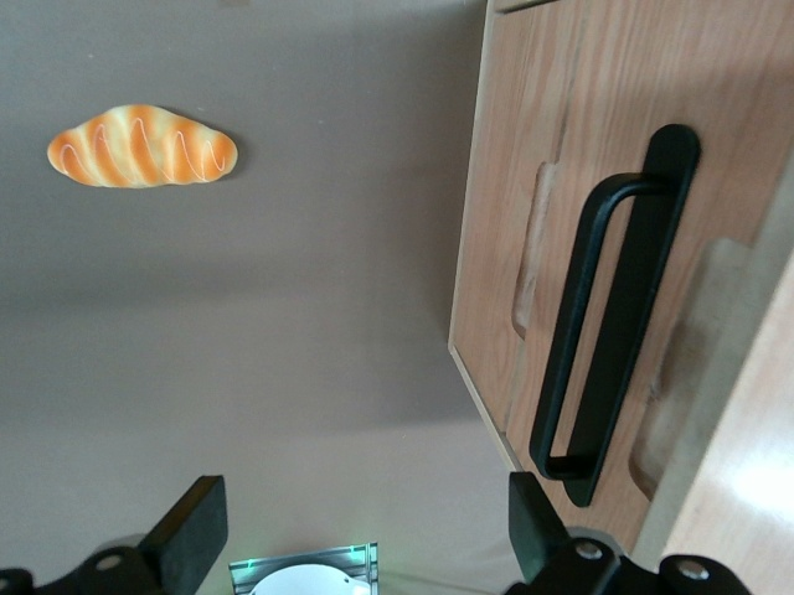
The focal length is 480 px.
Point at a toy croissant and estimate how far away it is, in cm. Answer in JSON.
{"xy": [133, 145], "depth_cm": 36.3}
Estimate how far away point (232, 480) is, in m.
0.565
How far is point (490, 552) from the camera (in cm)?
70.3
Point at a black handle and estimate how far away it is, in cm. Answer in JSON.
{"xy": [660, 189], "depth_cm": 19.7}
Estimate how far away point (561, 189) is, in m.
0.286
